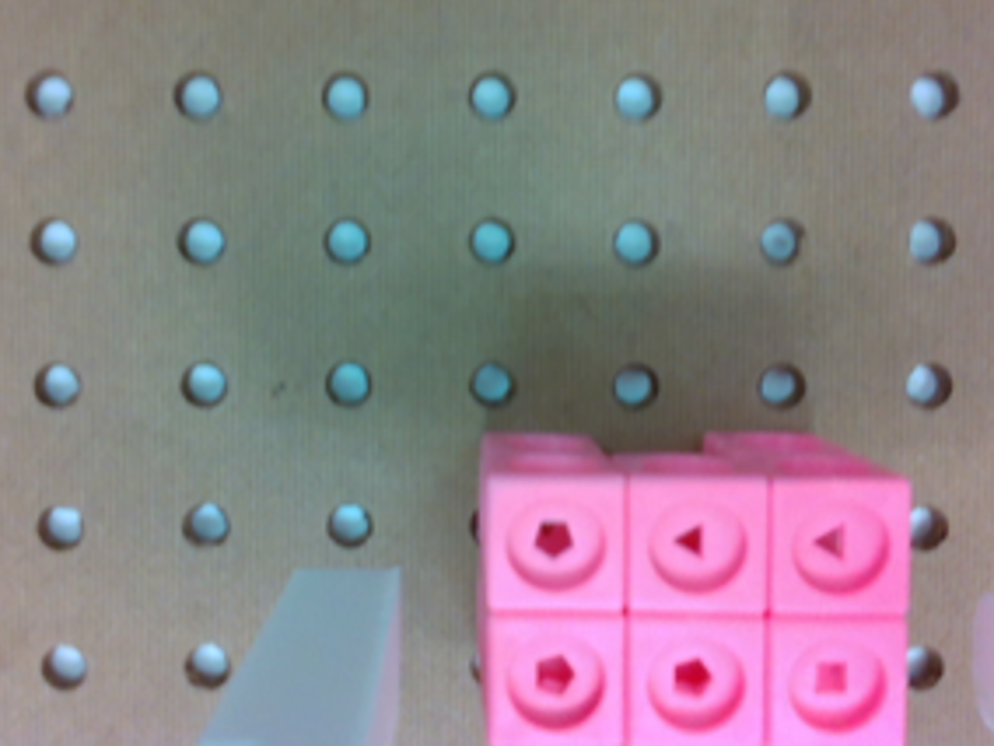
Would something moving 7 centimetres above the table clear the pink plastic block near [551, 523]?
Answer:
Yes
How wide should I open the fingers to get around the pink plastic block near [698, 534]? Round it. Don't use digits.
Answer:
Two centimetres
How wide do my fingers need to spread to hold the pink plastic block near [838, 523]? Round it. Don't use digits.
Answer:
Two centimetres
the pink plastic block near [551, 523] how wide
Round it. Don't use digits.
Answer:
Two centimetres
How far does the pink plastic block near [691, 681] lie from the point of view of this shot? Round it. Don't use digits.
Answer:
Sixteen centimetres
